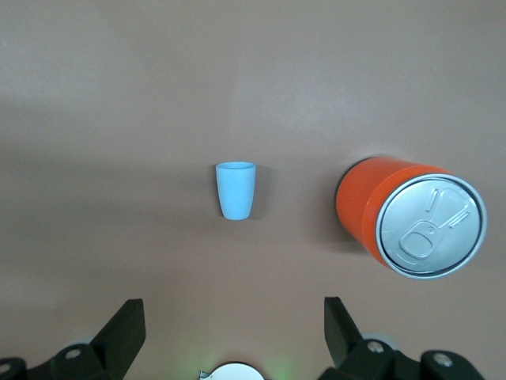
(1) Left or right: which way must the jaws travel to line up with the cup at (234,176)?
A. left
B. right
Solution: A
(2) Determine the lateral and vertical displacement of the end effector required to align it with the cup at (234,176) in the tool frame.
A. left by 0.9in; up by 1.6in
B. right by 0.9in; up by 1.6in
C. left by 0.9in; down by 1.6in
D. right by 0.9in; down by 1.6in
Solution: A
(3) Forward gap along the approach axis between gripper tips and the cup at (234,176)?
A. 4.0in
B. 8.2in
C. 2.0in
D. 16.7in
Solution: D
